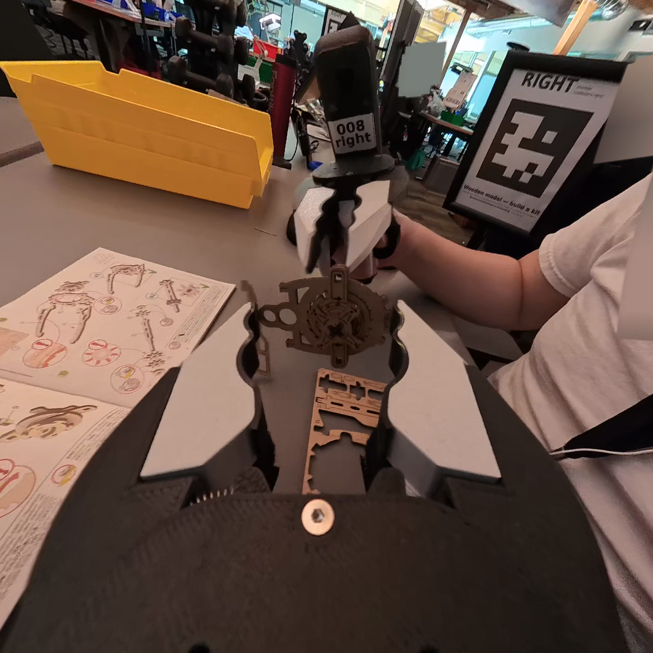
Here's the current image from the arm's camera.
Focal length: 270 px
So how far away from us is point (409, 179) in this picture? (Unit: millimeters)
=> I'd say 4149 mm.
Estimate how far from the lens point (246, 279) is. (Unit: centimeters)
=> 31.1 cm from the camera.
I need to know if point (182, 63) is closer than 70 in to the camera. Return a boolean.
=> true
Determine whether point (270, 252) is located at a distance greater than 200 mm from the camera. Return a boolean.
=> true
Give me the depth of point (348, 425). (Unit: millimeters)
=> It's roughly 215 mm from the lens.
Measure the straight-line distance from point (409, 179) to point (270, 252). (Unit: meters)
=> They're about 4.543 m apart.
